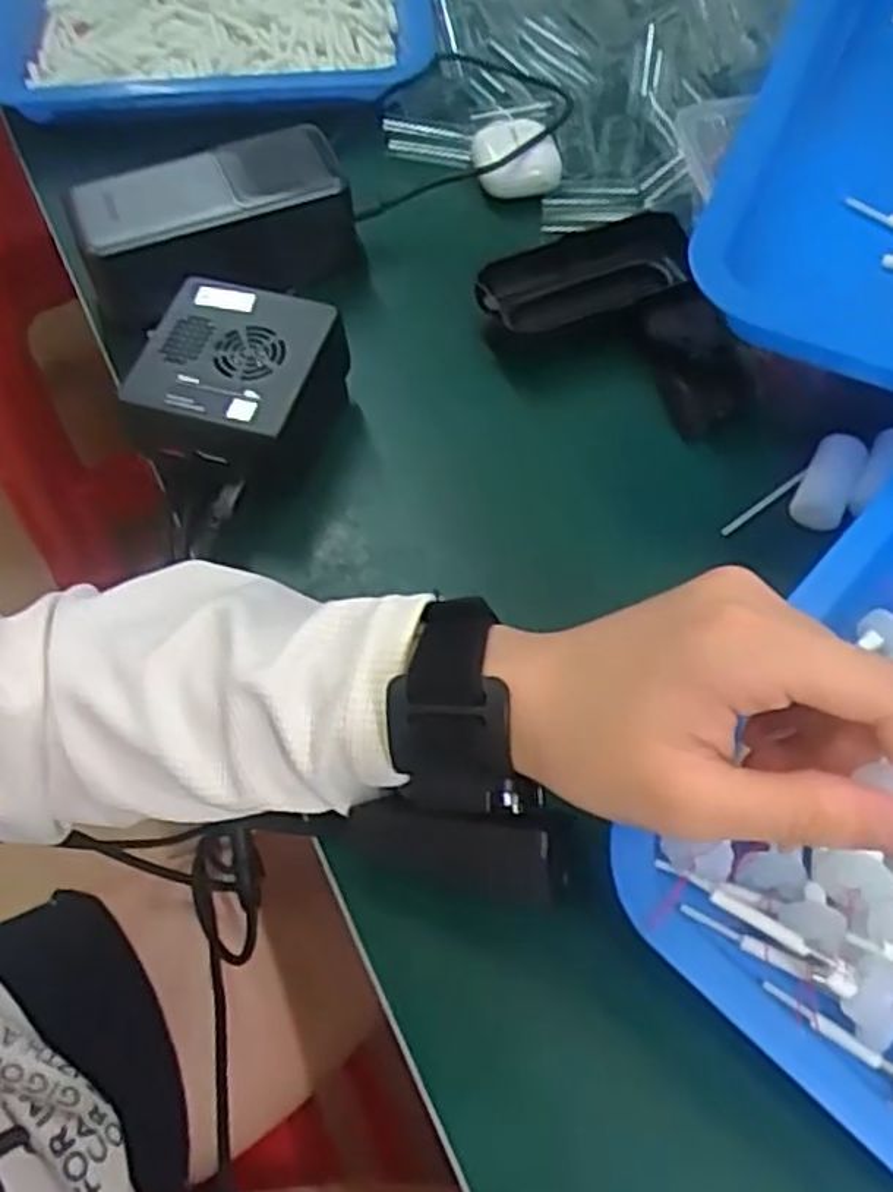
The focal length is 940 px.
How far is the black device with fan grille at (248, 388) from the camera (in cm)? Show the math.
Opposite edges: (118, 392), (346, 392)
Real size ≈ 9.9 cm
Size in the image = 346 - 118 = 228 px
Distance from the camera = focal length · real size / size in the image = 940 · 9.9 / 228 = 40.8 cm
